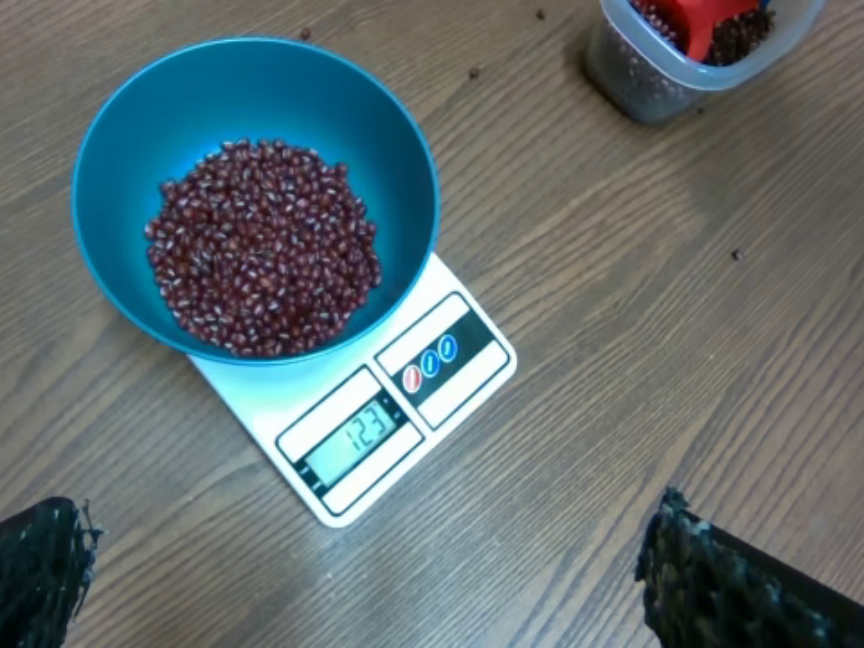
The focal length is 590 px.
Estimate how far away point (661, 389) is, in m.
0.380
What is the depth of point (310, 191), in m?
0.329
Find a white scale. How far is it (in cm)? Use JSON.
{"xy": [346, 414], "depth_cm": 32.7}
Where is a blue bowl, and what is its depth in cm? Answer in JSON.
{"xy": [234, 89], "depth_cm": 31.4}
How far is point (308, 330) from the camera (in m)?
0.303
